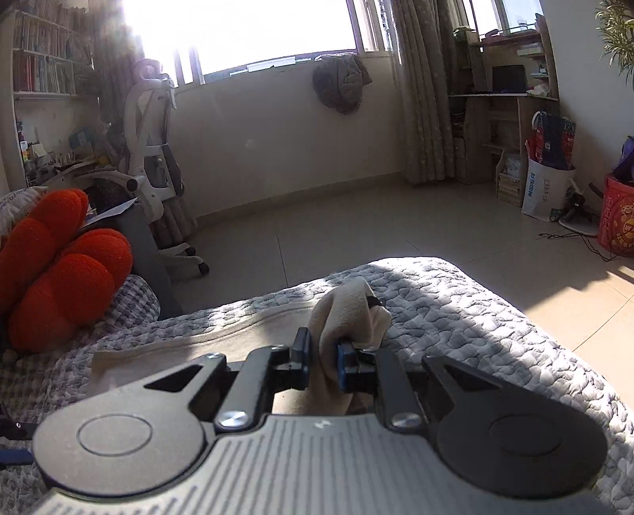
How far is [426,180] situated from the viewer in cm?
208.3

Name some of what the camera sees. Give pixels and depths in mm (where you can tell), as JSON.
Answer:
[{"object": "cream garment", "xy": [222, 337], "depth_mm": 318}, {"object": "red cushion", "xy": [63, 285]}, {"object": "grey quilted bedcover", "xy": [456, 313], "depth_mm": 302}]

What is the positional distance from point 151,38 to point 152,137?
4.070 feet

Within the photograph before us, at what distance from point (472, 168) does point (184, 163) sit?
218.4 centimetres

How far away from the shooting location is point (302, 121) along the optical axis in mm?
1978

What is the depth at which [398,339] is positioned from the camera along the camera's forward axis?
0.288 meters

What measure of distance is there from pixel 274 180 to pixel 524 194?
1736mm

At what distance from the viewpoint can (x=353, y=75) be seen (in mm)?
1810

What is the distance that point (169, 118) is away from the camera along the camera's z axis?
1.200m

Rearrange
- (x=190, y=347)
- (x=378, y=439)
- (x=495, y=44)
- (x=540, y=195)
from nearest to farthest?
(x=378, y=439) → (x=190, y=347) → (x=540, y=195) → (x=495, y=44)

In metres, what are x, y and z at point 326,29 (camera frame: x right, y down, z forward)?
(0.050, -1.784, 1.733)

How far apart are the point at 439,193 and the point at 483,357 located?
1.910m

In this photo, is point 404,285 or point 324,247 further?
point 324,247

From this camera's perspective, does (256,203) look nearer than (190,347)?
No

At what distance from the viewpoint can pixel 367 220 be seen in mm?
1696

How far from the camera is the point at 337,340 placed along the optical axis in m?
0.119

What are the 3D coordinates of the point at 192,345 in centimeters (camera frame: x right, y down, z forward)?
(-14.8, 9.6, 31.1)

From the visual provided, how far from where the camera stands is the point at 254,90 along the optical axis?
1823 mm
